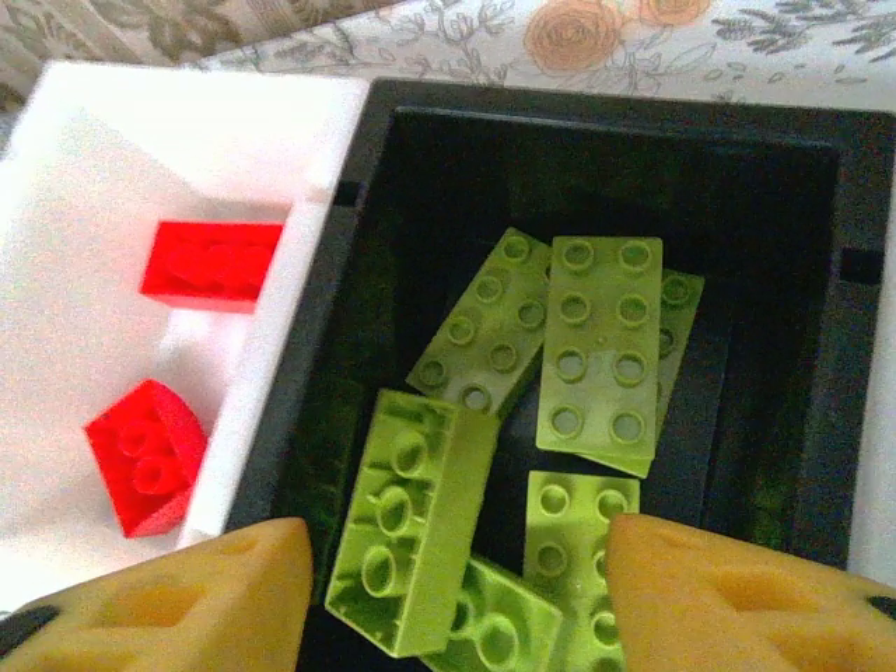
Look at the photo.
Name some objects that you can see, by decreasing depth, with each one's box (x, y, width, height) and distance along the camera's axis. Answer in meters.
red toy brick: [140, 221, 143, 91]; 0.207 m
floral fabric: [4, 0, 892, 111]; 0.196 m
red toy brick: [84, 379, 123, 159]; 0.194 m
white plastic bin: [0, 64, 367, 546]; 0.191 m
green toy brick: [406, 228, 146, 189]; 0.175 m
green toy brick: [594, 269, 110, 208]; 0.164 m
green toy brick: [524, 472, 116, 200]; 0.156 m
green toy brick: [536, 237, 126, 222]; 0.149 m
green toy brick: [423, 557, 140, 115]; 0.144 m
green toy brick: [325, 391, 175, 267]; 0.139 m
green toy brick: [273, 377, 94, 228]; 0.136 m
black plastic bin: [228, 80, 667, 591]; 0.129 m

